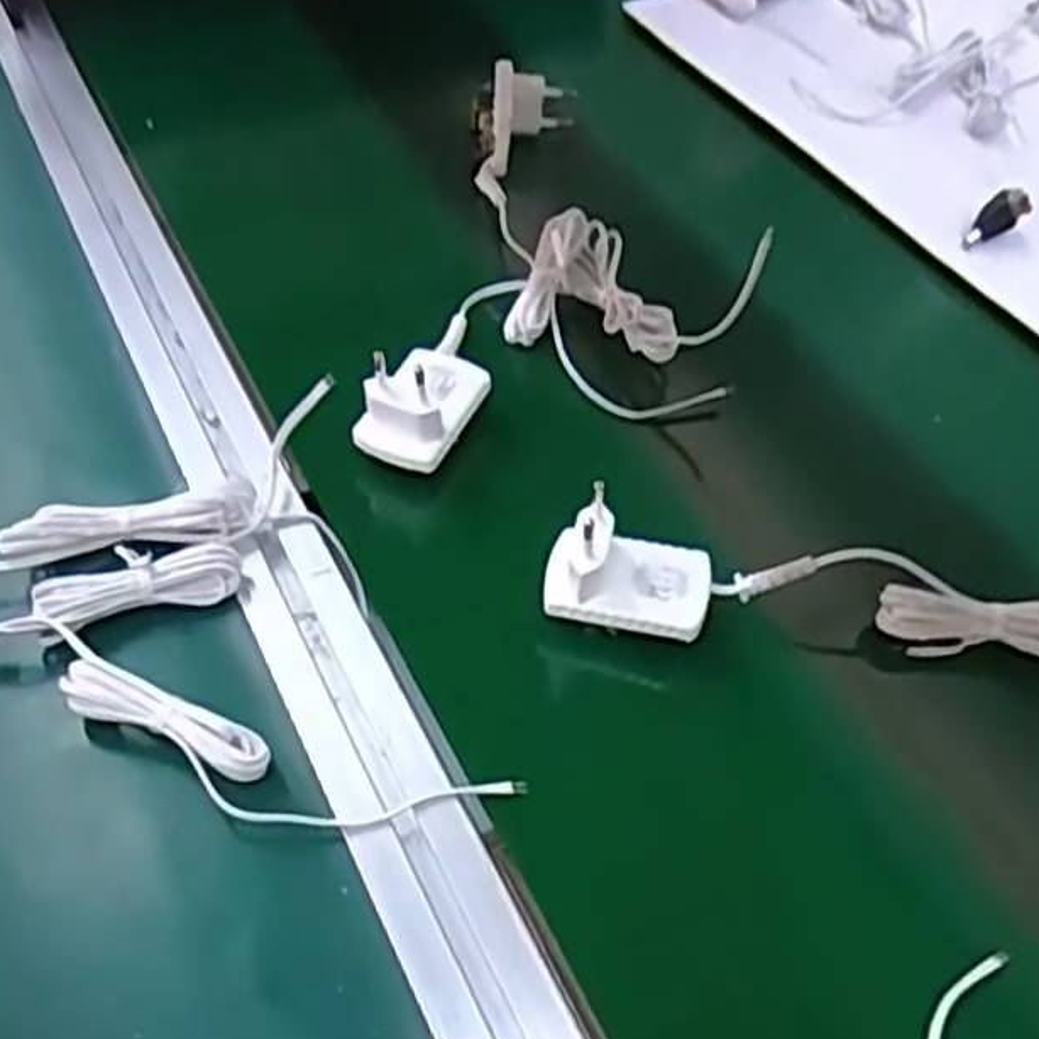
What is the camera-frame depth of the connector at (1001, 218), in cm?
56.9
